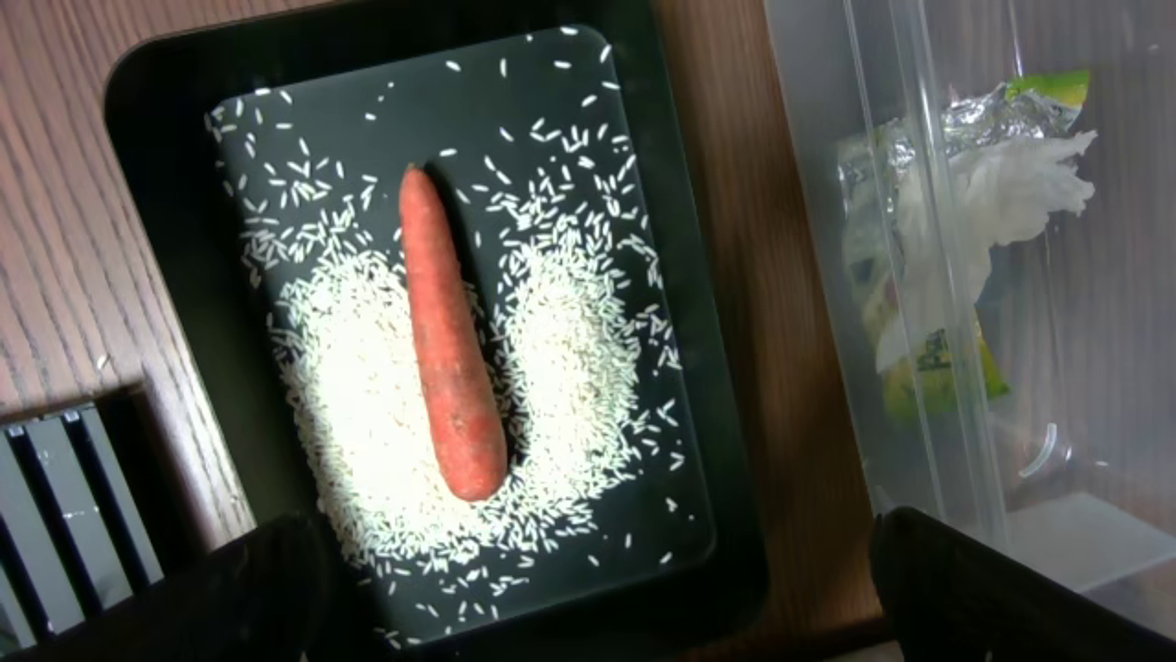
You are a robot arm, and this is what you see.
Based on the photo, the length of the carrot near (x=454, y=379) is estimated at 137 mm.
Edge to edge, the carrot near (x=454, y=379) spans 24 mm.
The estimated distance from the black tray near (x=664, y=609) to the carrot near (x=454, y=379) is 146 mm.
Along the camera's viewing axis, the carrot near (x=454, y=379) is 239 mm out.
